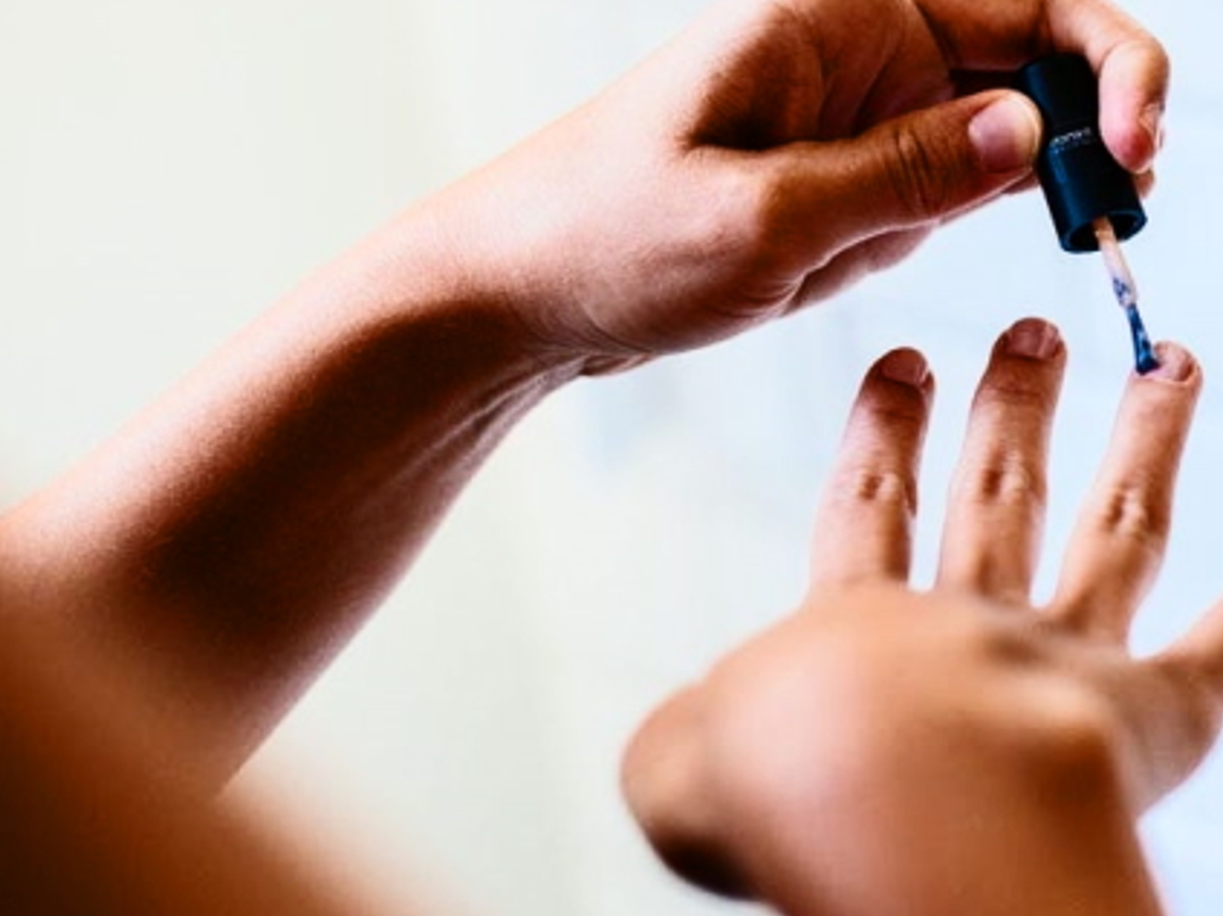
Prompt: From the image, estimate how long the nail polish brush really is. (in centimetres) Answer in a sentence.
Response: Based on the photo, the length of the nail polish brush is estimated at 6.0 cm.

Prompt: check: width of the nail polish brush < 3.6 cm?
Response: Yes

